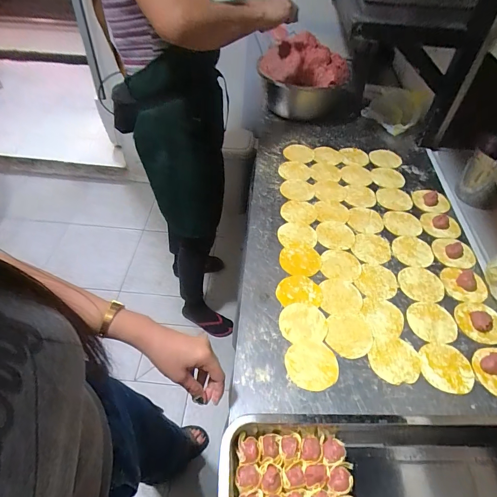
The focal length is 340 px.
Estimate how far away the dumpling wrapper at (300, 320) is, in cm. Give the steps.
Edge pixels: (278, 323), (327, 323)
Actual span ≈ 8.5 cm
Span in pixels = 327 - 278 = 49 px
Distance = focal length * actual span / span in pixels = 340 * 8.5 / 49 = 59.0 cm
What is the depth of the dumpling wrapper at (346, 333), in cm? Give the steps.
Edge pixels: (325, 338), (372, 338)
Actual span ≈ 8.3 cm
Span in pixels = 372 - 325 = 47 px
Distance = focal length * actual span / span in pixels = 340 * 8.3 / 47 = 60.0 cm
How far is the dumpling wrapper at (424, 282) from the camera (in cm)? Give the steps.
Edge pixels: (398, 284), (443, 284)
Actual span ≈ 8.7 cm
Span in pixels = 443 - 398 = 45 px
Distance = focal length * actual span / span in pixels = 340 * 8.7 / 45 = 65.7 cm
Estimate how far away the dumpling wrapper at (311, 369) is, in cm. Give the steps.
Edge pixels: (284, 366), (338, 366)
Actual span ≈ 8.7 cm
Span in pixels = 338 - 284 = 54 px
Distance = focal length * actual span / span in pixels = 340 * 8.7 / 54 = 54.8 cm
